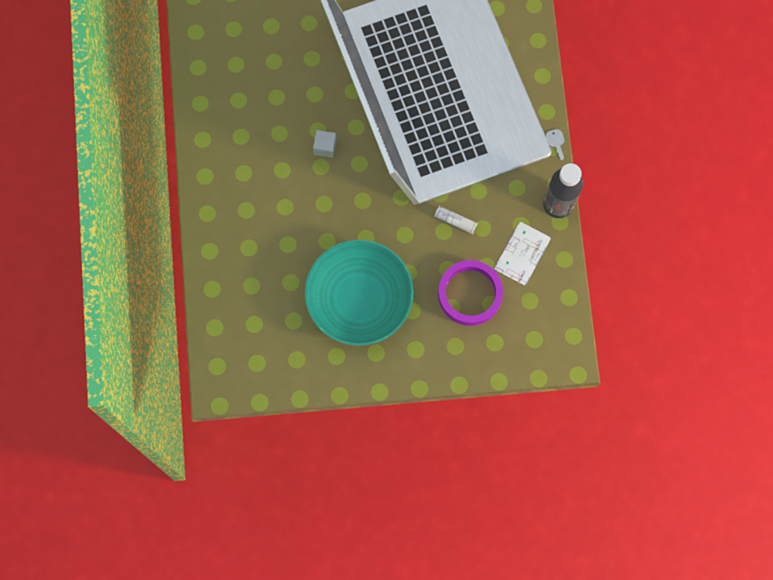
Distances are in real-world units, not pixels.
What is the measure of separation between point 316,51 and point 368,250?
0.343 meters

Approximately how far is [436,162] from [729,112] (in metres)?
0.987

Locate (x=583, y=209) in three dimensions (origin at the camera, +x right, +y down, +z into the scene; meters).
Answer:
(0.394, -0.162, 3.032)

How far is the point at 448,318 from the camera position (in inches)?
90.20

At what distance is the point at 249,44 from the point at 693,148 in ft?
3.543

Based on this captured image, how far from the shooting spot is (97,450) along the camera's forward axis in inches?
114.61

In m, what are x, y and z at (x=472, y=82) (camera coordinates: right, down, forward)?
(0.134, -0.324, 2.366)

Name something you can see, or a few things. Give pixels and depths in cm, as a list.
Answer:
- battery [456,220]: 230.8 cm
- block [324,143]: 232.1 cm

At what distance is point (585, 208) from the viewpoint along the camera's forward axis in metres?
3.033

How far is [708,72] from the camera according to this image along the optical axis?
3.102m

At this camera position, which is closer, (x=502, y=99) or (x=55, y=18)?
(x=502, y=99)

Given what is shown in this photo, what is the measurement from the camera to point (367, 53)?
7.794 feet

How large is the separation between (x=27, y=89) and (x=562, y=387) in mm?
1394

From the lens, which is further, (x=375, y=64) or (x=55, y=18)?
(x=55, y=18)

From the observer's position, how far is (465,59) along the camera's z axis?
2.375m

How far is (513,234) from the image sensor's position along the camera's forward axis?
7.616ft

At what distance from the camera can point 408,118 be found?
7.714ft

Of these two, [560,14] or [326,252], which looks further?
[560,14]
